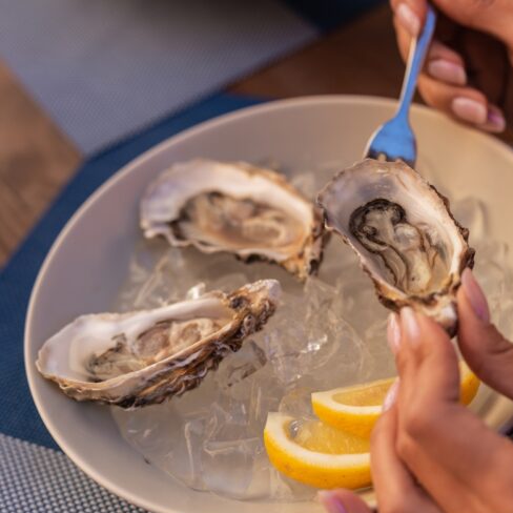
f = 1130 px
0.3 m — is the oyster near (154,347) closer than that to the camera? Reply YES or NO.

NO

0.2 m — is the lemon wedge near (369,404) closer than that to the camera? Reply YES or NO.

NO

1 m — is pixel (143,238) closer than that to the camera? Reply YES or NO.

YES

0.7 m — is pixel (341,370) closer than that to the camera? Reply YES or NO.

YES

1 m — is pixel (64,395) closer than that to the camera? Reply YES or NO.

YES

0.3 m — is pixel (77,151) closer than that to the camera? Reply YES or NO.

NO

